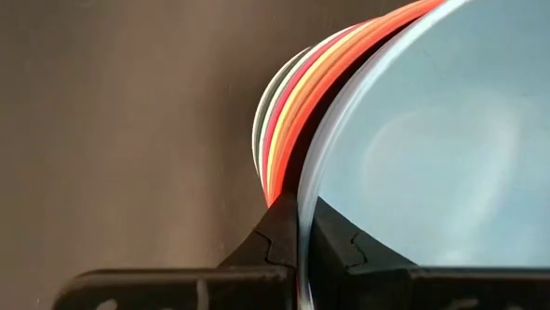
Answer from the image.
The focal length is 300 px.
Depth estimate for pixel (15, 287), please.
0.29 m.
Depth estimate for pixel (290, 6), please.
0.27 m.
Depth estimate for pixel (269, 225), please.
0.08 m.
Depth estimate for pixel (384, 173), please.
0.14 m.
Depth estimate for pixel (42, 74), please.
0.25 m.
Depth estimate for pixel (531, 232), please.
0.15 m.
